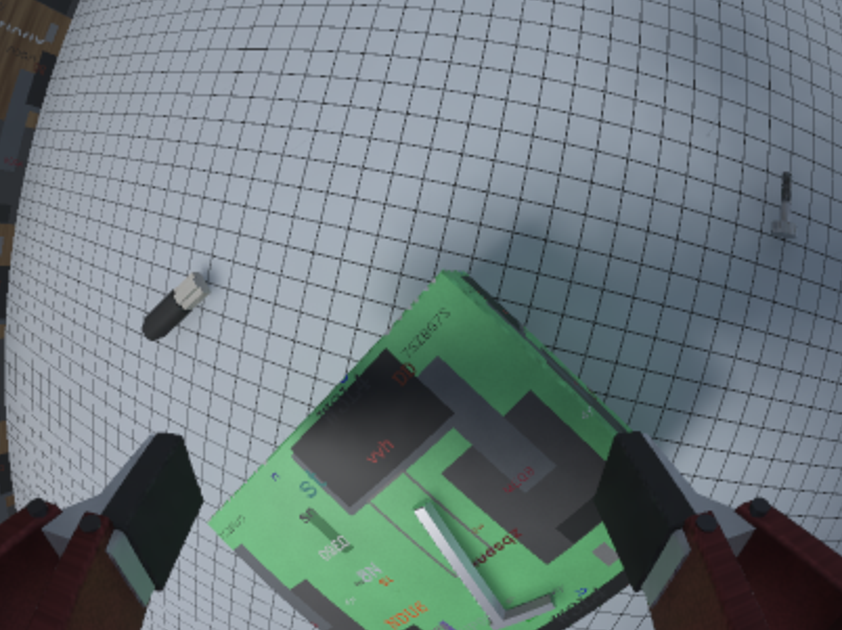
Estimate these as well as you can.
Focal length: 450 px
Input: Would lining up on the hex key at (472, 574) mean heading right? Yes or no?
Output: Yes
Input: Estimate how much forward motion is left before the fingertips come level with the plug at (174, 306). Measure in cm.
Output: 10.4 cm
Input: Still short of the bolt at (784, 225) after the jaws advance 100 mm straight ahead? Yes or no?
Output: No
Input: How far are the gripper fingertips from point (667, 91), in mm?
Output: 177 mm
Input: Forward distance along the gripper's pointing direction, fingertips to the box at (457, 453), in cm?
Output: 1.7 cm
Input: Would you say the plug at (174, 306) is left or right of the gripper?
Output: Left
